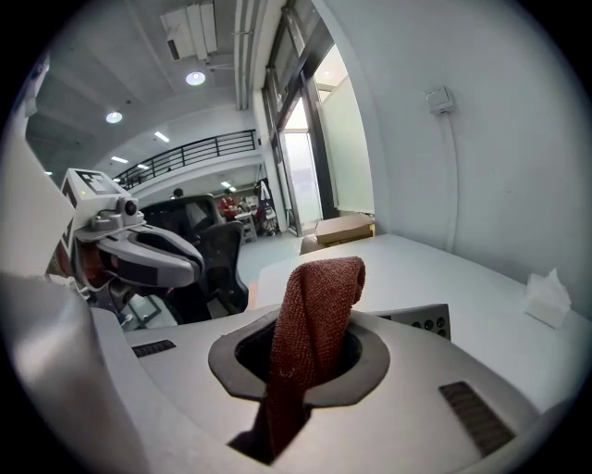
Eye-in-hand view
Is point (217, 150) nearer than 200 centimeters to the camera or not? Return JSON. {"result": false}
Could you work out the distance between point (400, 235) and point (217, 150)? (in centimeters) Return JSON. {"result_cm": 533.4}
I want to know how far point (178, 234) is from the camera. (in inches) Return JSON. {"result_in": 15.0}
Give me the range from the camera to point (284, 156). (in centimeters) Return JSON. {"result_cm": 279.7}
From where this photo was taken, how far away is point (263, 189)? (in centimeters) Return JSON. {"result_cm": 348.6}
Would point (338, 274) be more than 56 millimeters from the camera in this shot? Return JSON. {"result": true}
